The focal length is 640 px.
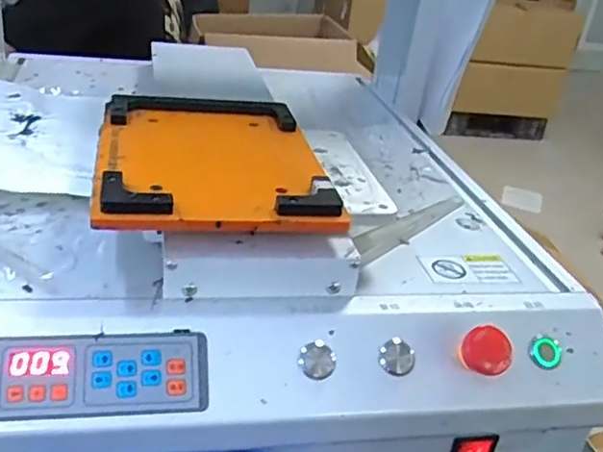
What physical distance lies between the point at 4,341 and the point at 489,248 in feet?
1.12

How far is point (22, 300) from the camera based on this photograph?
358 mm

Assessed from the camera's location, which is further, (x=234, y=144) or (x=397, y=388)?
(x=234, y=144)

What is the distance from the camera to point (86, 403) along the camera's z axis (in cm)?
33.5

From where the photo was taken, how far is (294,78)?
0.86 metres

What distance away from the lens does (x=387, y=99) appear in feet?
2.70

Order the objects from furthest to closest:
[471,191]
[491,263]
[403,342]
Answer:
[471,191] > [491,263] > [403,342]

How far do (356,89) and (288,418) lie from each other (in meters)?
0.57

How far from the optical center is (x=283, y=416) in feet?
1.19

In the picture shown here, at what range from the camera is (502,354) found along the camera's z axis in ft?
1.27

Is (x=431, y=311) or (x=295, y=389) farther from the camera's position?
(x=431, y=311)

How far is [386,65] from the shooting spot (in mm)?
833

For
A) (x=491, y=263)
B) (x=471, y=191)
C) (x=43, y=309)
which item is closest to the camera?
(x=43, y=309)

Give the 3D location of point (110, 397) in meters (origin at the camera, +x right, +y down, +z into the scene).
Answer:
(-0.103, 0.092, 0.339)

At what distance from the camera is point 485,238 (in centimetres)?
50.5

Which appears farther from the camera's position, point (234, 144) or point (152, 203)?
point (234, 144)

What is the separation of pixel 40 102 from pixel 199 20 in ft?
6.00

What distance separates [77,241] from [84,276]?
0.138 ft

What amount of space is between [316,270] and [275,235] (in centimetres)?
3.3

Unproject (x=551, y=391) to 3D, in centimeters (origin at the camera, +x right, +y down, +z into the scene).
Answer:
(15.5, 10.3, 40.5)

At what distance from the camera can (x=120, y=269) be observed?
39.9 centimetres

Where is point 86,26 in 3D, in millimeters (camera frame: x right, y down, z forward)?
(-471, -436, 1381)

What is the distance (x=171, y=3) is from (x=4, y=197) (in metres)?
1.17
